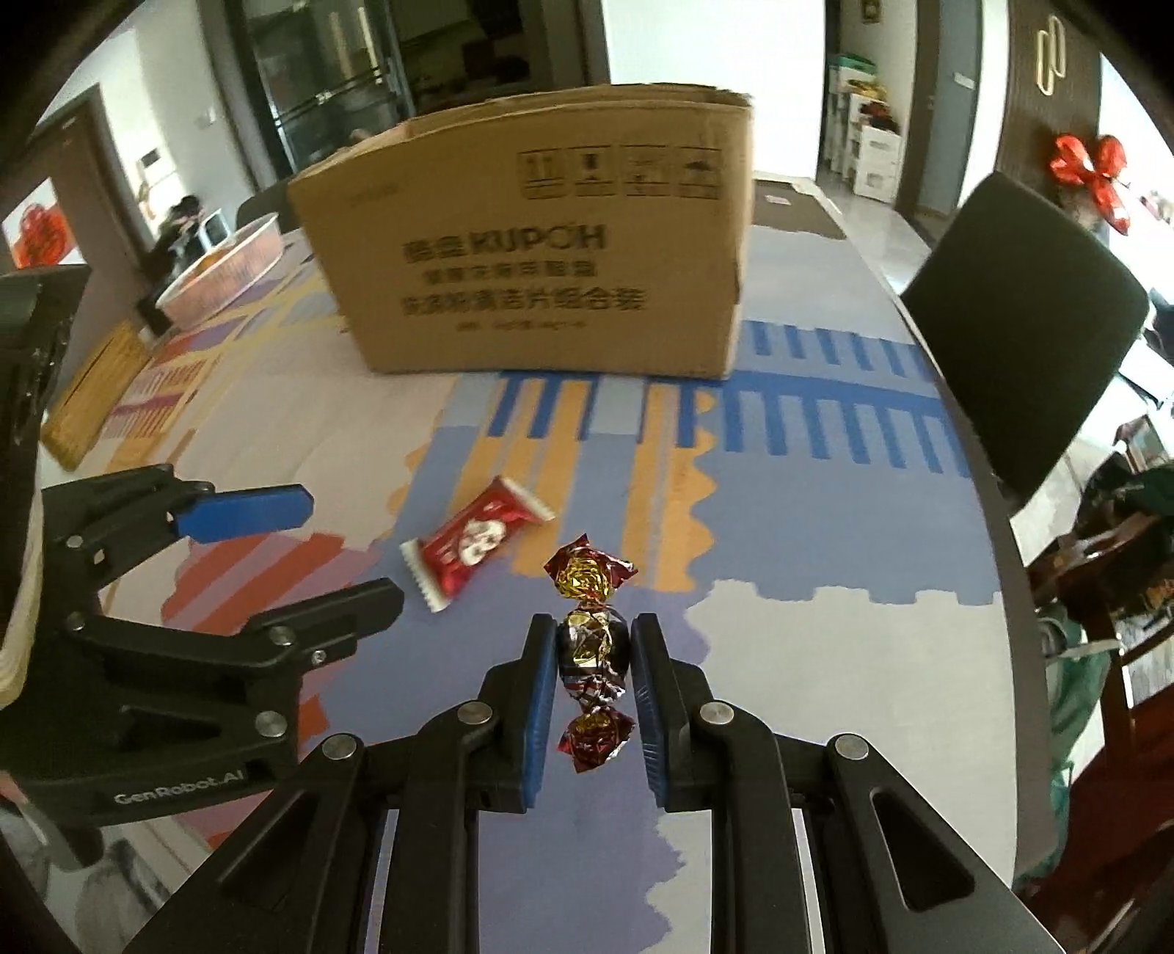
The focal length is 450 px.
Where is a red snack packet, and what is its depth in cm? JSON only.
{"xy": [442, 561], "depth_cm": 17.7}
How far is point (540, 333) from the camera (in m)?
0.228
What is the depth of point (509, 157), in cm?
14.3
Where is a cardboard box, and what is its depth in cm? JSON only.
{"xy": [572, 230], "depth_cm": 17.1}
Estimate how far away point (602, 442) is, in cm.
22.4
